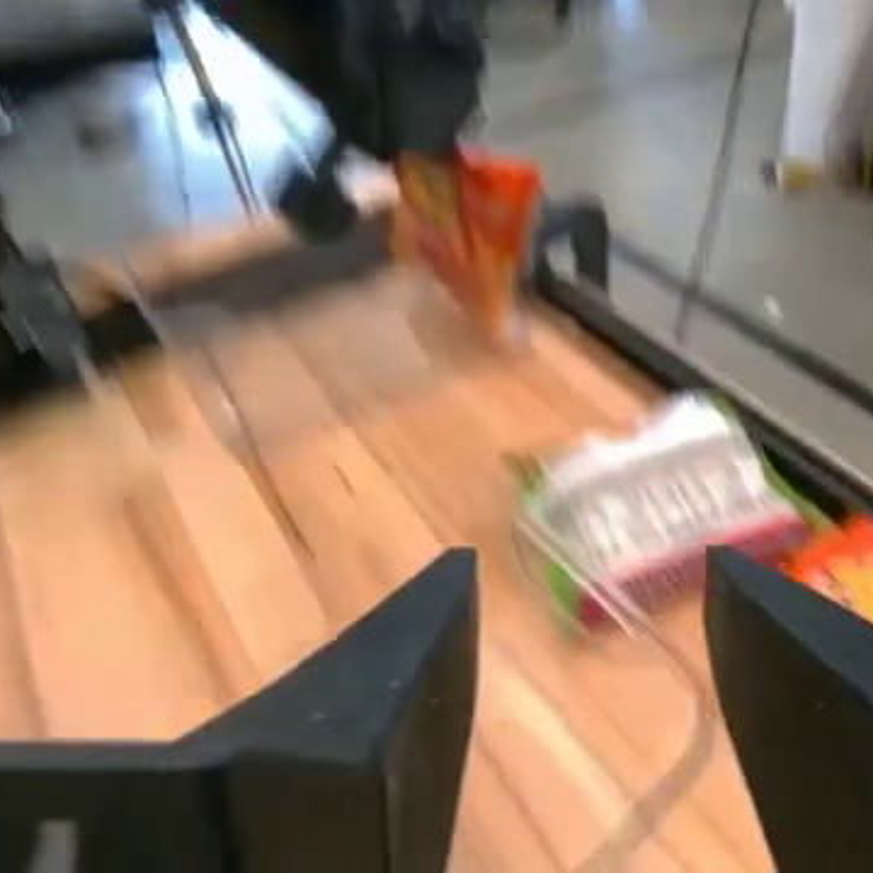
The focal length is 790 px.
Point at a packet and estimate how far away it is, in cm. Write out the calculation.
Position in the image: (469, 207)
Edge pixels: (454, 301), (471, 154)
Apparent span = sqrt((471 - 454)^2 + (301 - 154)^2) = 148 px
Physical span ≈ 10.2 cm
Depth = focal length * physical span / apparent span = 790 * 10.2 / 148 = 54.4 cm
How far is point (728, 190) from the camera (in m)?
2.563
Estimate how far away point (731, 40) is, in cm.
368.2
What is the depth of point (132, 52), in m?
0.803
